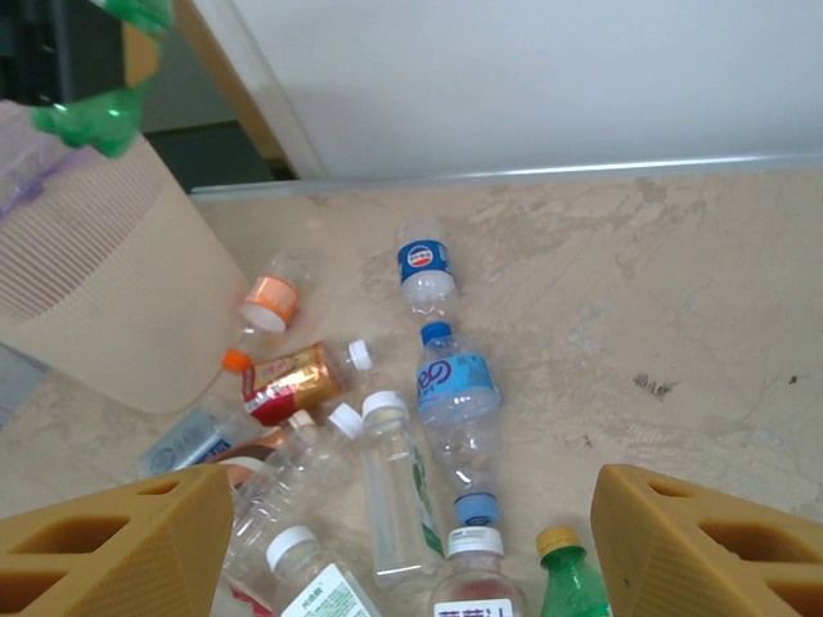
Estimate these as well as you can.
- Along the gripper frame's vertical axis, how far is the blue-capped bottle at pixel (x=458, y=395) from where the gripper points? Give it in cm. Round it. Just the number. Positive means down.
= 19
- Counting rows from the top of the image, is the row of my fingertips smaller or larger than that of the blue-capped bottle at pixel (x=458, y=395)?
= larger
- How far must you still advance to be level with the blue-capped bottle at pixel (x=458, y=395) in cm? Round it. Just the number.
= 28
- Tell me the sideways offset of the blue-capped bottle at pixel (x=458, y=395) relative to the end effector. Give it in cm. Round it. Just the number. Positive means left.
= -4
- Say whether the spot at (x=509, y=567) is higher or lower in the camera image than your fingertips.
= lower
